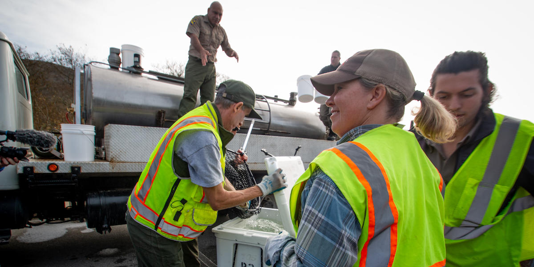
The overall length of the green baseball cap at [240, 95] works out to 0.30 m.
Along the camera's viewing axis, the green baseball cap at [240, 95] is 1.77 m out.
